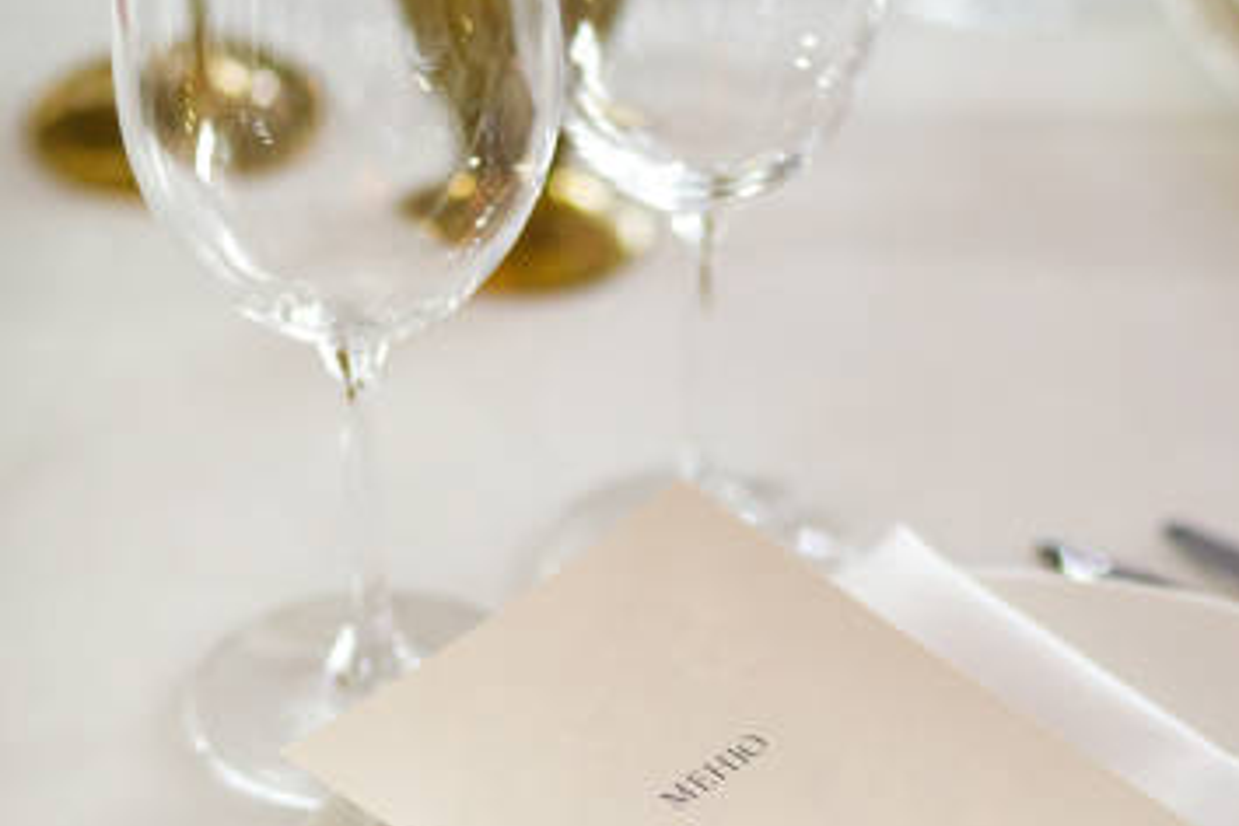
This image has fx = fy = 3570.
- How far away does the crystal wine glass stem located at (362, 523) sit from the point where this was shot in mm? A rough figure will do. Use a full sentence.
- The range from the camera to the crystal wine glass stem located at (362, 523) is 769 mm.
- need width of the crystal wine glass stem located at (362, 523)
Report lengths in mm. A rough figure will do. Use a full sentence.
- The crystal wine glass stem located at (362, 523) is approximately 7 mm in width.
